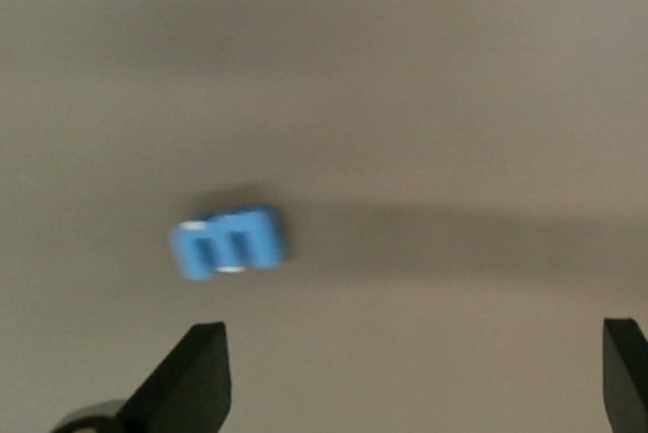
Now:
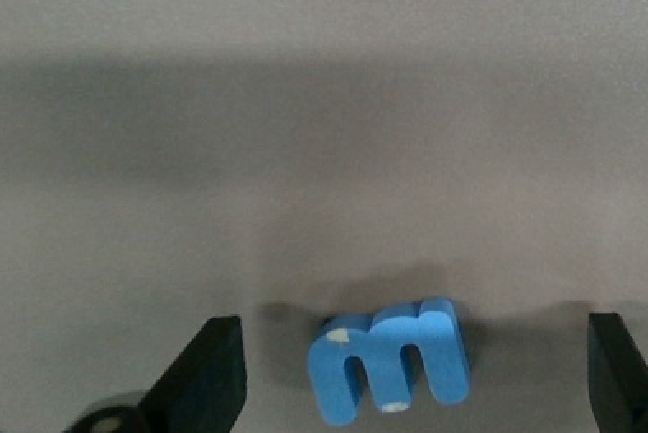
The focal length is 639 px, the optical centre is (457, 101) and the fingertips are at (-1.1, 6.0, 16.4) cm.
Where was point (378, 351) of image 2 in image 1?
[217, 235]
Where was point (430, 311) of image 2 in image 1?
[253, 212]
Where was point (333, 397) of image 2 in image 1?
[189, 262]
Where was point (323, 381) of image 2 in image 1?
[180, 252]
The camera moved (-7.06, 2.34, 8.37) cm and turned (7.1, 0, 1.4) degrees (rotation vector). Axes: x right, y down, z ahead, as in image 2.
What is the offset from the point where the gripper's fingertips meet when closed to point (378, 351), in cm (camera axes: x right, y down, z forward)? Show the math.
Match in image 1: (217, 235)
Lens distortion: small
Without the rotation = (217, 235) rotated by (-7.1, 0, -1.4) degrees = (213, 326)
Shift in x = 213 − 378 = -165 px
Pixels from centre = 213 − 457 = -244 px
Depth = (focal length × move right − pixels from centre × move ahead) ÷ shift = (639 × (-7.06) − (-244) × 8.37) ÷ (-165) = (-4511.34 − (-2042.28)) ÷ (-165) = -2469.06 ÷ (-165) = 15.0 cm
Right of the camera = (x − centre x) × depth ÷ focal length = (378 − 457) × 15.0 ÷ 639 = -1.9 cm
Down from the camera = (y − centre y) × depth ÷ focal length = (351 − 101) × 15.0 ÷ 639 = 5.9 cm
From the fingertips = (right, down, depth) − fingertips = (-1.9, 5.9, 15.0) − (-1.1, 6.0, 16.4) = (-0.8, -0.1, -1.4) cm
Between the fingers? yes
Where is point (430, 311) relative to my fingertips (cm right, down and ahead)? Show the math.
Match in image 1: (253, 212)
Lens distortion: small
Without the rotation = (253, 212) rotated by (-7.1, 0, -1.4) degrees = (251, 301)
Shift in x = 251 − 430 = -179 px
Pixels from centre = 251 − 457 = -206 px
Depth = (focal length × move right − pixels from centre × move ahead) ÷ shift = (639 × (-7.06) − (-206) × 8.37) ÷ (-179) = (-4511.34 − (-1724.22)) ÷ (-179) = -2787.12 ÷ (-179) = 15.6 cm
Right of the camera = (x − centre x) × depth ÷ focal length = (430 − 457) × 15.6 ÷ 639 = -0.7 cm
Down from the camera = (y − centre y) × depth ÷ focal length = (311 − 101) × 15.6 ÷ 639 = 5.1 cm
From the fingertips = (right, down, depth) − fingertips = (-0.7, 5.1, 15.6) − (-1.1, 6.0, 16.4) = (0.4, -0.9, -0.8) cm
Between the fingers? yes
